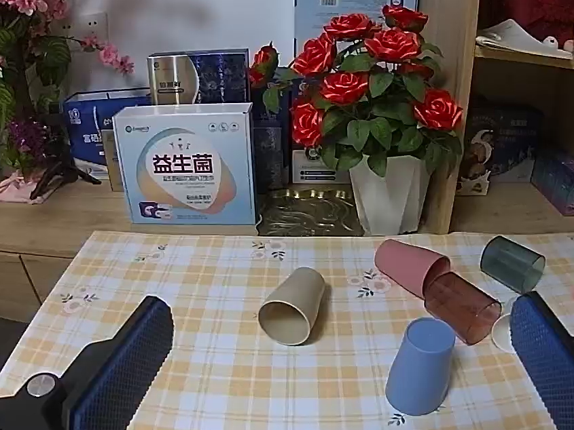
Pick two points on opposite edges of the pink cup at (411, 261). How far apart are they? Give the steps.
Physical span ≈ 6.6 cm
Endpoints: (397, 284), (421, 247)
Span in pixels = √((421 - 397)² + (284 - 247)²) = 44 px
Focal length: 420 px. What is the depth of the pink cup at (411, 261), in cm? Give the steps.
Distance from the camera = focal length × physical span / span in pixels = 420 × 6.6 / 44 = 63.0 cm
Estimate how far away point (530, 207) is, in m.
0.94
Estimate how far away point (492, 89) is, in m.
1.01
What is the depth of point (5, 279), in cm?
71.5
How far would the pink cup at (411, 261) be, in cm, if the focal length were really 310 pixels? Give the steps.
Distance from the camera = focal length × physical span / span in pixels = 310 × 6.6 / 44 = 46.5 cm
